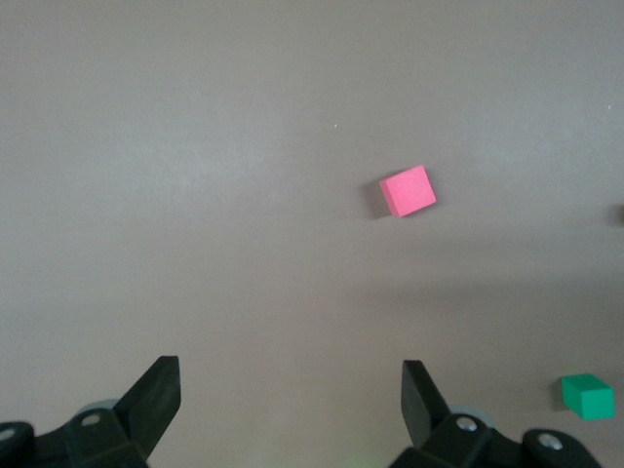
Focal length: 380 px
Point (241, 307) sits 64 centimeters from the camera.
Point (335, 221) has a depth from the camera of 62 centimeters.
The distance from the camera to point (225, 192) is 62 centimeters.
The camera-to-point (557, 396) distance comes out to 65 centimeters.
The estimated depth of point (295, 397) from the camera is 66 centimeters.
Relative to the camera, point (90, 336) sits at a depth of 66 centimeters.
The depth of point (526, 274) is 63 centimeters.
